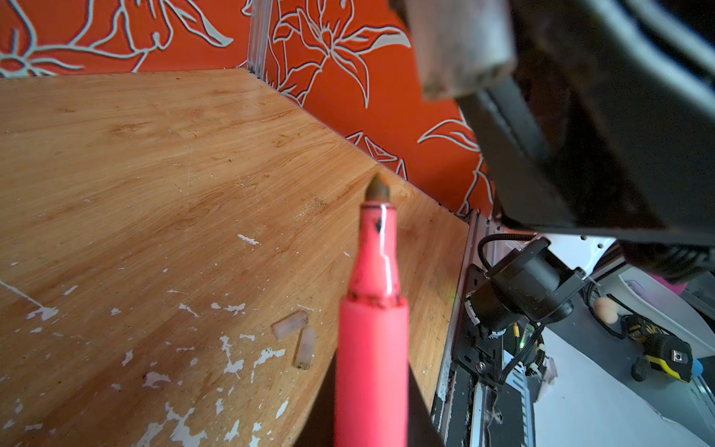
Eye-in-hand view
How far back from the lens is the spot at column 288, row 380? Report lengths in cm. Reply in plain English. Its depth is about 24.7 centimeters.
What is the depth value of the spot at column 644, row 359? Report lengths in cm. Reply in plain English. The spot at column 644, row 359 sits about 48.9 centimeters away.
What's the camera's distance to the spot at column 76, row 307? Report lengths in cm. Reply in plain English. I'd say 22.2 centimeters.
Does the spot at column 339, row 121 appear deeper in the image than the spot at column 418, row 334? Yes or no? Yes
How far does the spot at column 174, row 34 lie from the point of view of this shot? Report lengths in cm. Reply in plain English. Around 53.5 centimeters.
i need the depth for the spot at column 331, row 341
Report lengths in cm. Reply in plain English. Around 28.9 centimeters.
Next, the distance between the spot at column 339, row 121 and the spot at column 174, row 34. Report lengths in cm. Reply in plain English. roughly 39.7 centimeters
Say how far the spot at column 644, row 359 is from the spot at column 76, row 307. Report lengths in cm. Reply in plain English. Close to 86.6 centimeters.
